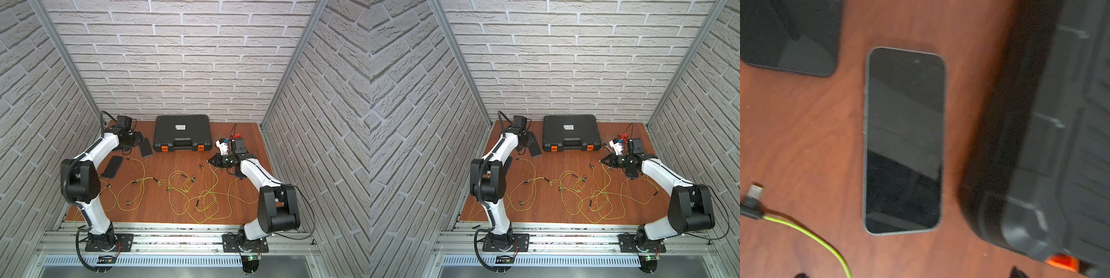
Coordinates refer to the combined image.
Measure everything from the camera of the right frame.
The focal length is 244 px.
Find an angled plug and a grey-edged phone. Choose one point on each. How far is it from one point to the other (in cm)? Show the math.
Angled plug: at (752, 205), depth ≈ 18.3 cm
Grey-edged phone: at (904, 142), depth ≈ 21.9 cm
Gap across the image ≈ 12.1 cm
Depth gap = 21.9 - 18.3 = 3.6 cm
Straight-line distance = √(gap across the image² + depth gap²) = √(12.1² + 3.6²) = 12.6 cm
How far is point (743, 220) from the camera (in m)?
0.19
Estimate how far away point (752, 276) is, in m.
0.19
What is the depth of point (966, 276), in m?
0.24
